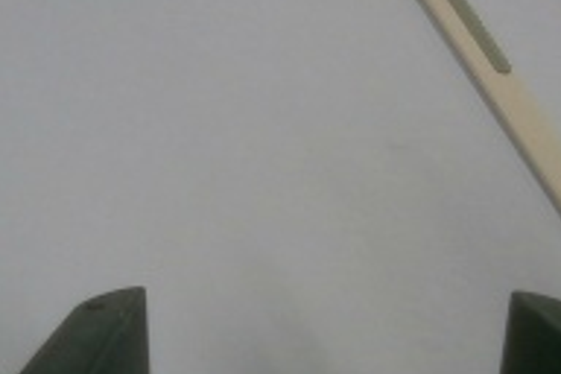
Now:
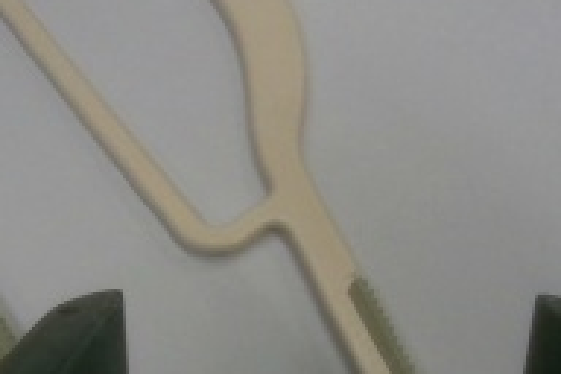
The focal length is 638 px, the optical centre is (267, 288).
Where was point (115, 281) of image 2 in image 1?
[560, 36]
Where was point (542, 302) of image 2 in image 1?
on the gripper
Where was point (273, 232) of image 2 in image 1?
out of view
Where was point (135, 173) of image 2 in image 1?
out of view
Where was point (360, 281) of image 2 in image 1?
out of view
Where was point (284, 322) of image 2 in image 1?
out of view
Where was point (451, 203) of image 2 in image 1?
out of view
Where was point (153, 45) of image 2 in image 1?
out of view
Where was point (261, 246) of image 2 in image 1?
out of view
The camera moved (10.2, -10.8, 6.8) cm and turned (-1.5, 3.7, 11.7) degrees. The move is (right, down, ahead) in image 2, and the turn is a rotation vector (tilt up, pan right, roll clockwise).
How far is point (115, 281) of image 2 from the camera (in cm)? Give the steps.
In image 1: (560, 36)
Lens distortion: small
With the camera's turn undone = (560, 36) rotated by (1.5, -3.7, -11.7) degrees = (457, -27)
Parallax in x = 457 - 115 = 342 px
Pixels from centre = 457 - 267 = 190 px
Depth = (focal length · move right - pixels from centre · move ahead) / parallax = (638 · 10.2 - 190 · 6.8) / 342 = (6507.6 - 1292) / 342 = 5215.6 / 342 = 15.3 cm
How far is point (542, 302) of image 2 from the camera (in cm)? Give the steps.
In image 1: it moves with the camera, so can't triangulate
Depth ≈ 9.3 cm
